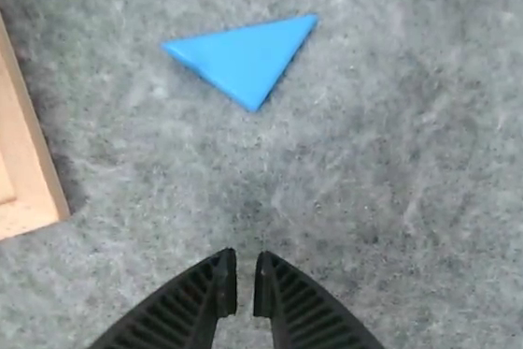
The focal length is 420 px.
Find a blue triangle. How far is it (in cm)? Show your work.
Location: (244, 56)
Edges: (238, 28), (254, 110)
Size in the image = sqrt((254 - 238)^2 + (110 - 28)^2) = 84 px
Actual size: about 2.5 cm
Depth = focal length * actual size / size in the image = 420 * 2.5 / 84 = 12.5 cm
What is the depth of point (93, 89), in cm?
13.2
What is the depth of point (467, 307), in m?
0.15
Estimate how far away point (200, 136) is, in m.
0.14
